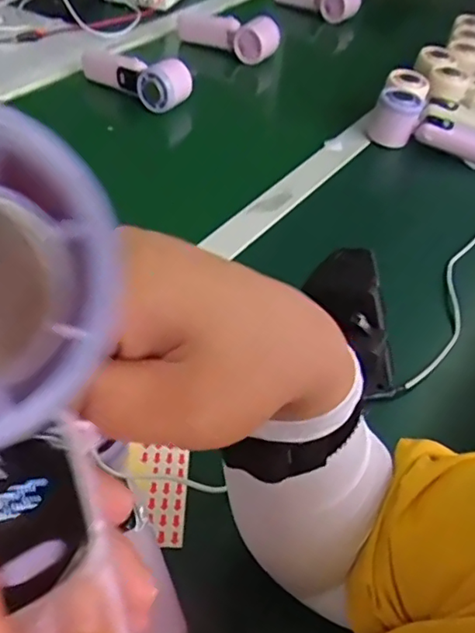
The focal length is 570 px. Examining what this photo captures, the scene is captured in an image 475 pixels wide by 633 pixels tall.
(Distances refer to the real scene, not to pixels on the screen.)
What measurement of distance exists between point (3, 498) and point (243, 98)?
96.2cm

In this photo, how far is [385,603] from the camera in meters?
0.272

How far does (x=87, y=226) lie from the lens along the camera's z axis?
98 mm

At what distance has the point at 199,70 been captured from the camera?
1.008 meters

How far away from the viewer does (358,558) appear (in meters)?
0.283

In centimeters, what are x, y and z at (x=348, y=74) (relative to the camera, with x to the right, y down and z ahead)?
(21.4, -46.8, 117.5)

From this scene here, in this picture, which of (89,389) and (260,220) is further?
(260,220)

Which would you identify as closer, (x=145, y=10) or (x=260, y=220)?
(x=260, y=220)

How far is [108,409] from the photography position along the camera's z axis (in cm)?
14.3

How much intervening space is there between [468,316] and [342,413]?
19.24 inches

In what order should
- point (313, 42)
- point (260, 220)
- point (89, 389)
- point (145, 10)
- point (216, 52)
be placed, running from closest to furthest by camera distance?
1. point (89, 389)
2. point (260, 220)
3. point (216, 52)
4. point (145, 10)
5. point (313, 42)

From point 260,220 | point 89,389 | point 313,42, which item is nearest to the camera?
point 89,389

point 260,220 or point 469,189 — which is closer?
point 260,220

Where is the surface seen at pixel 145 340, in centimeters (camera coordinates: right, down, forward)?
(-2.3, 0.6, 14.5)

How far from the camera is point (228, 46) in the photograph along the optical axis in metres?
0.986

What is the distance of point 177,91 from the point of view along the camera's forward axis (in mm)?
789

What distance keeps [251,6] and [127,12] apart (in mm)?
322

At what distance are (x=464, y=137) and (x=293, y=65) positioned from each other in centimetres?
64.5

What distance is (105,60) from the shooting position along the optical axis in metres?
0.839

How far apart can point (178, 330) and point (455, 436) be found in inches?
25.48

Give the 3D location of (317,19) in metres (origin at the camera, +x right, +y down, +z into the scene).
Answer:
(0.151, -0.561, 1.152)

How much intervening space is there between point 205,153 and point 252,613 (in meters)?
0.668

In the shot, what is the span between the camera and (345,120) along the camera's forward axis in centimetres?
121.9
